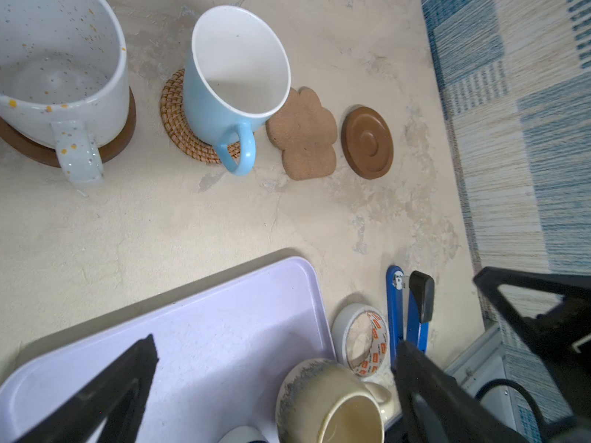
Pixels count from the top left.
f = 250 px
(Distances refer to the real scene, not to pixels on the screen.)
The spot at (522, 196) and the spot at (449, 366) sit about 341 mm from each other.
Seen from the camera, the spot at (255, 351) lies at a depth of 287 mm.
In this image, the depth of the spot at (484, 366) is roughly 561 mm.
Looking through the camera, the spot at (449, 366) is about 495 mm away.
